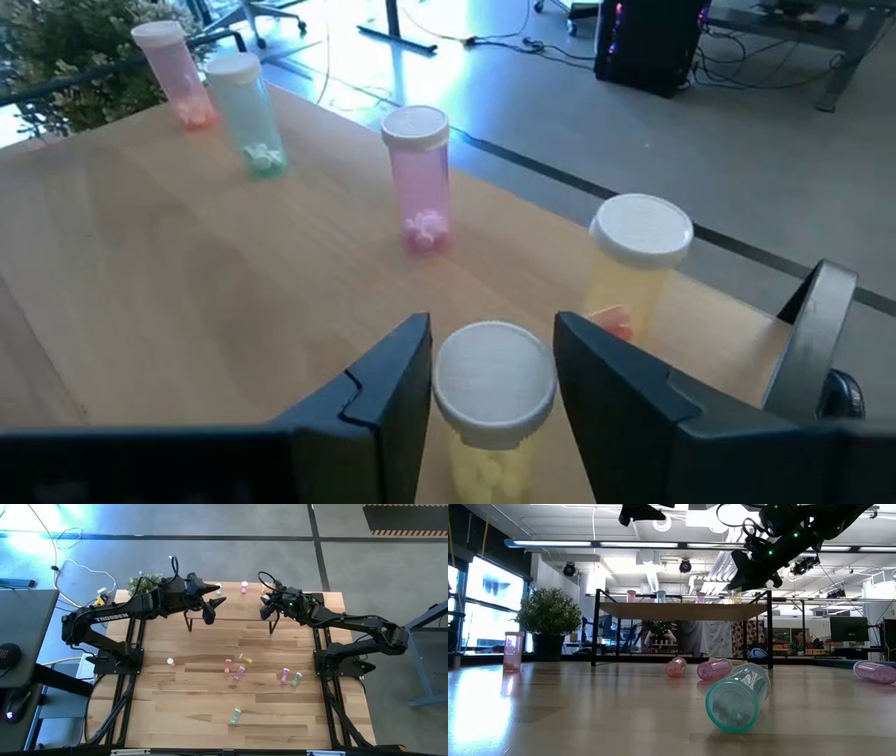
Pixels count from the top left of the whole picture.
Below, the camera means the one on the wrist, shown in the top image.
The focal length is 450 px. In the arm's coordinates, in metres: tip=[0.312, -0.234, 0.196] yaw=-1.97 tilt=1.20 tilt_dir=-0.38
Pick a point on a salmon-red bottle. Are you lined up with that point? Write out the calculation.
Salmon-red bottle: at (176, 73)
Spot straight below the gripper: (498, 440)
Offset right in the picture ≈ -0.183 m
Offset up in the picture ≈ 0.210 m
Picture right, in the arm's axes = (cos(yaw), sin(yaw)) = (cos(-1.97), sin(-1.97)) = (-0.389, -0.921)
Picture up, in the arm's axes = (-sin(yaw), cos(yaw)) = (0.921, -0.389)
Move = offset right × picture right + offset up × picture up = -0.183 × (-0.389, -0.921) + 0.210 × (0.921, -0.389) = (0.265, 0.087) m
New position = tip + move = (0.312, -0.234) + (0.265, 0.087) = (0.577, -0.147) m
Distance to move = √(0.265² + 0.087²) = 0.279 m
Lined up (within 0.02 m)? 0.279 ≥ 0.02, so no
